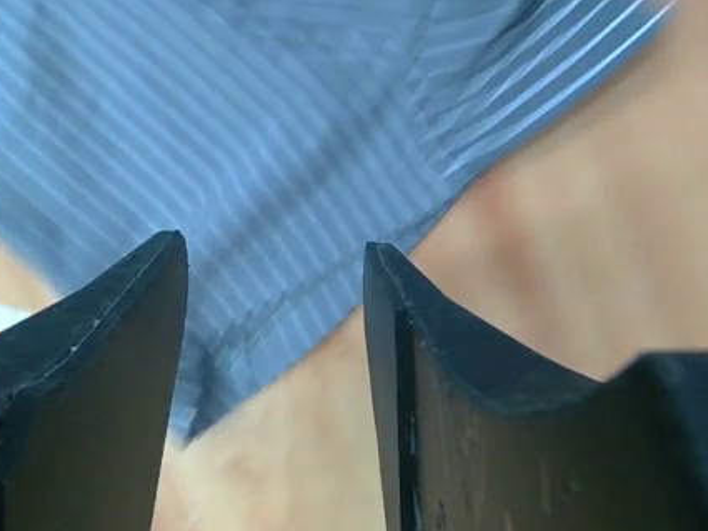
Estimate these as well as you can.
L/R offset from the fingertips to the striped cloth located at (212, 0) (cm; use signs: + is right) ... -2
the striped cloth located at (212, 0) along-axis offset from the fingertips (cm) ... 10
